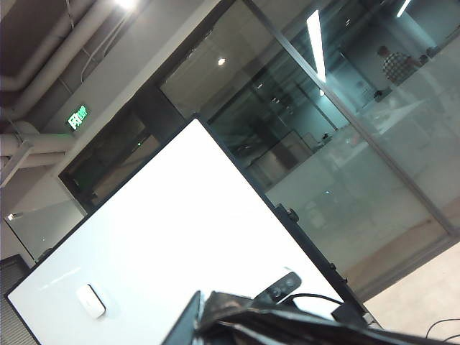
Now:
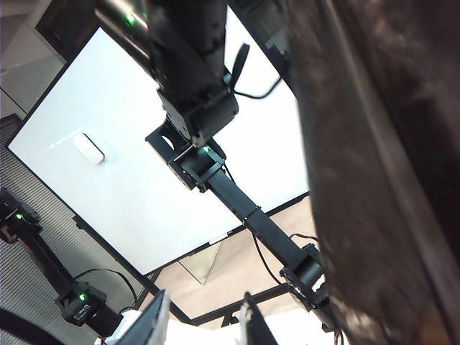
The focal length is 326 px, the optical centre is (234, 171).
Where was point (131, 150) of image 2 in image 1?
[135, 303]
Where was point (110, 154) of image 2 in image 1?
[112, 308]
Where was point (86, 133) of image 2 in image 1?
[91, 284]
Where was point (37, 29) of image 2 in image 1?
[59, 177]
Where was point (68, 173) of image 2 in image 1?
[64, 328]
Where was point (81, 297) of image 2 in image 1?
out of view
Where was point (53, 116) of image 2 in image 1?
[62, 266]
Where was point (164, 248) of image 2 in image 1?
out of view
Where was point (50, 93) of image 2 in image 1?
[64, 243]
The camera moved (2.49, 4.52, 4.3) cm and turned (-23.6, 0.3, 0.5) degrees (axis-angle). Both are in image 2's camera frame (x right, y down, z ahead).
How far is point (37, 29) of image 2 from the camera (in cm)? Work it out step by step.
Match in image 1: (59, 177)
Lens distortion: small
With the camera's turn undone = (59, 177) rotated by (23.6, -0.3, -0.5) degrees = (42, 37)
Disparity in y = 37 − 29 = 8 px, too small to triangulate
Depth by eye ≈ 279.0 cm
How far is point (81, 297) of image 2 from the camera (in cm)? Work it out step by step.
Match in image 1: out of view, so can't triangulate
Depth by eye ≈ 74.0 cm
